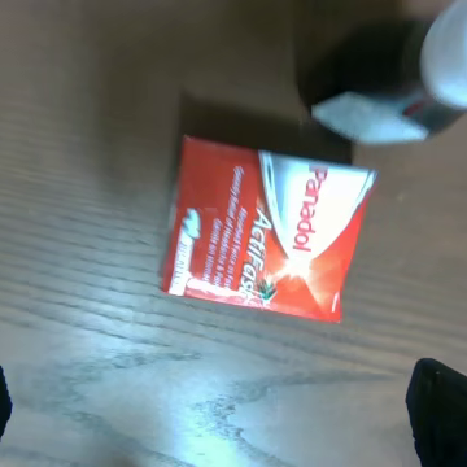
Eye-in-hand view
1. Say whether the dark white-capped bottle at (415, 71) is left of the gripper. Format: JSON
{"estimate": false}
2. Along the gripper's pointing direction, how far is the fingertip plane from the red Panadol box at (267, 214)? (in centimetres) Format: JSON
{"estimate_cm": 9.6}
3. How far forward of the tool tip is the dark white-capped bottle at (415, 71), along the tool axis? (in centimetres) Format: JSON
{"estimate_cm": 5.9}
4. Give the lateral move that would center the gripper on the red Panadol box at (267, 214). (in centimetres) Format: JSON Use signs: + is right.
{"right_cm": 3.1}
